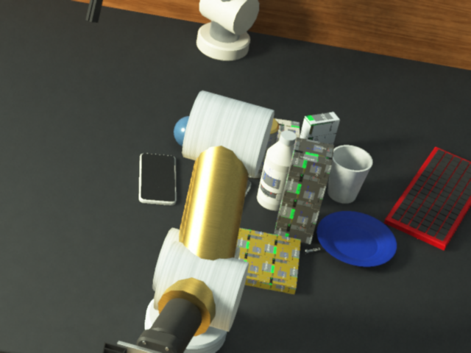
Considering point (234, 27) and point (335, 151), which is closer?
point (335, 151)

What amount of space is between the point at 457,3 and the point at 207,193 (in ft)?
3.910

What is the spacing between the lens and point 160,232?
207.3 cm

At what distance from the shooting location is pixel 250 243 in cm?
206.3

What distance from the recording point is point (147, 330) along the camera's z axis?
1.510m

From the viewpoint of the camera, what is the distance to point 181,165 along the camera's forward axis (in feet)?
7.338

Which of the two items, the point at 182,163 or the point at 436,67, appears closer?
the point at 182,163

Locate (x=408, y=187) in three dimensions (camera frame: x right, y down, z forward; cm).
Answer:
(35.7, 2.4, 227.5)

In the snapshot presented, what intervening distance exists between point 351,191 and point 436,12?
639 mm

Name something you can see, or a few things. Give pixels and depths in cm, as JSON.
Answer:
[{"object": "box", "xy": [304, 189], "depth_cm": 203.3}, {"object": "phone", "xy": [157, 179], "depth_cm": 217.9}]

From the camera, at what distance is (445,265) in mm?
2125

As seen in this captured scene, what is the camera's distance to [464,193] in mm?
2287

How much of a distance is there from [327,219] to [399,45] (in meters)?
0.697

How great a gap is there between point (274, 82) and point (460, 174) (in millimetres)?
481

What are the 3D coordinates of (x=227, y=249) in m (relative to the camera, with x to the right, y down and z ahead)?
(-0.011, 0.109, 1.629)

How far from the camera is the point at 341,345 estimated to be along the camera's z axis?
1.919 m

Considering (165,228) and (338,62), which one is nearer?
(165,228)

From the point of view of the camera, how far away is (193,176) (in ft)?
5.510
